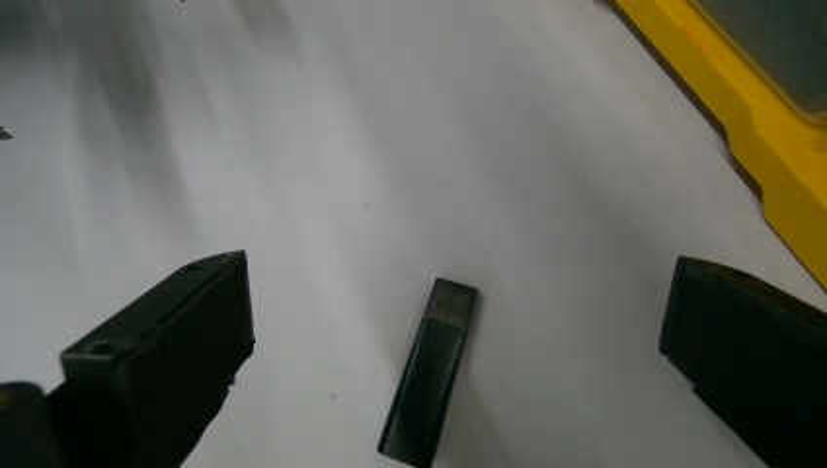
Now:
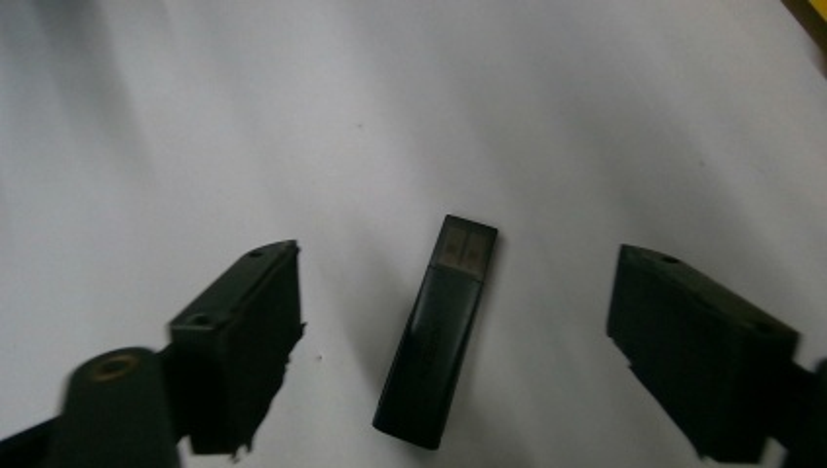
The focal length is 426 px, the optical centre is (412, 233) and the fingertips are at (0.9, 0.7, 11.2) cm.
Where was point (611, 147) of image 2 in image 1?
[568, 222]
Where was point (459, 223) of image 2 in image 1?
[446, 284]
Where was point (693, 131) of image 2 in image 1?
[631, 208]
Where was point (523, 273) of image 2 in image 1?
[500, 325]
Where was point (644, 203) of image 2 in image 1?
[598, 267]
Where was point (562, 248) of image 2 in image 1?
[532, 304]
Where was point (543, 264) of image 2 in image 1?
[516, 317]
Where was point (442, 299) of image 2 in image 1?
[433, 346]
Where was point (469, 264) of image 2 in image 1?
[454, 317]
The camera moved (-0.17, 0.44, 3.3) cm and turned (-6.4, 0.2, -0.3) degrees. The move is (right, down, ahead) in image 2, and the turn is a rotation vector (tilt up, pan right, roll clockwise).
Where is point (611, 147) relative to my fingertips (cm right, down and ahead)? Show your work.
In image 1: (568, 222)
Lens distortion: small
With the camera's turn undone = (568, 222) rotated by (6.4, -0.2, 0.3) degrees = (568, 175)
Disparity in x = 568 - 611 = -43 px
Pixels from centre = 568 - 412 = 156 px
Depth = (focal length · move right - pixels from centre · move ahead) / disparity = (426 · (-0.17) - 156 · 3.3) / (-43) = (-72.42 - 514.8) / (-43) = -587.22 / (-43) = 13.7 cm
Right of the camera = (x - centre x) · depth / focal length = (611 - 412) · 13.7 / 426 = 6.4 cm
Down from the camera = (y - centre y) · depth / focal length = (147 - 233) · 13.7 / 426 = -2.8 cm
Offset = (right, down, depth) - fingertips = (6.4, -2.8, 13.7) - (0.9, 0.7, 11.2) = (5.5, -3.5, 2.5) cm
Between the fingers? no
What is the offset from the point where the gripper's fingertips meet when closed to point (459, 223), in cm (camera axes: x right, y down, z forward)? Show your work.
In image 1: (446, 284)
Lens distortion: small
With the camera's turn undone = (446, 284) rotated by (6.4, -0.2, 0.3) degrees = (444, 236)
Disparity in x = 444 - 459 = -15 px
Pixels from centre = 444 - 412 = 32 px
Depth = (focal length · move right - pixels from centre · move ahead) / disparity = (426 · (-0.17) - 32 · 3.3) / (-15) = (-72.42 - 105.6) / (-15) = -178.02 / (-15) = 11.9 cm
Right of the camera = (x - centre x) · depth / focal length = (459 - 412) · 11.9 / 426 = 1.3 cm
Down from the camera = (y - centre y) · depth / focal length = (223 - 233) · 11.9 / 426 = -0.3 cm
Offset = (right, down, depth) - fingertips = (1.3, -0.3, 11.9) - (0.9, 0.7, 11.2) = (0.4, -1.0, 0.7) cm
Between the fingers? maybe
